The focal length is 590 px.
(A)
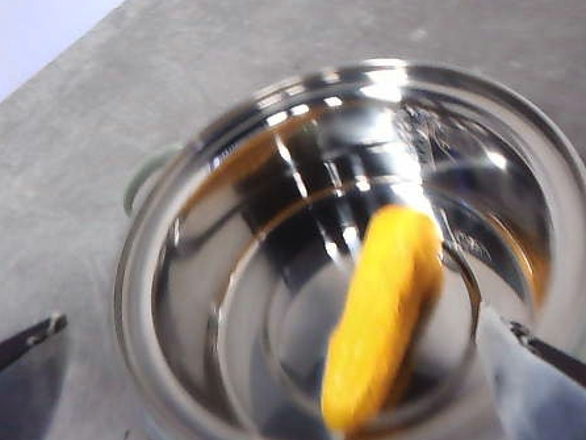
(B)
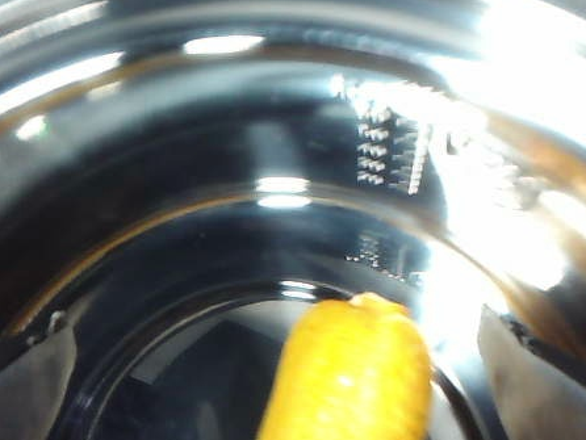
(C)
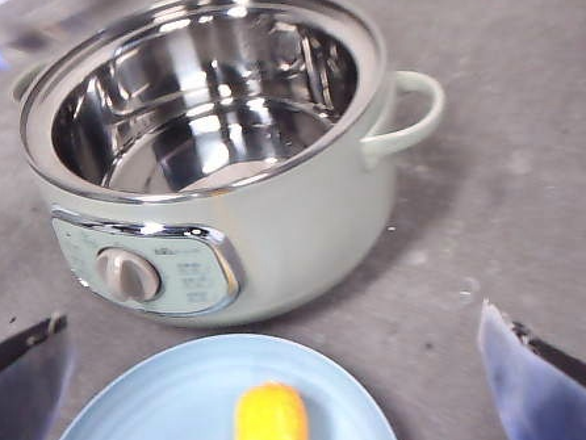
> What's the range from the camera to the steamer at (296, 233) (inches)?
13.3
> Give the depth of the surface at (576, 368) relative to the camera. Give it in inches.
4.2
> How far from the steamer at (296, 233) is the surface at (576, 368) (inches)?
9.3
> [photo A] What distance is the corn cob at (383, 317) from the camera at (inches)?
12.2
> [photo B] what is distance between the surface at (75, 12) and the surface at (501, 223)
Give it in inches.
4.7
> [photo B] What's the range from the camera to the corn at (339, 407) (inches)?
5.5
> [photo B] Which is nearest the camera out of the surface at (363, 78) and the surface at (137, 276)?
surface at (363, 78)
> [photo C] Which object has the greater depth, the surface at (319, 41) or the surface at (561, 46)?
surface at (561, 46)
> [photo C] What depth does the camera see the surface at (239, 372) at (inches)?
14.6
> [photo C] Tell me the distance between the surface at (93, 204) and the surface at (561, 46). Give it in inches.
18.6
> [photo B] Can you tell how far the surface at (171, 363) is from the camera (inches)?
8.1
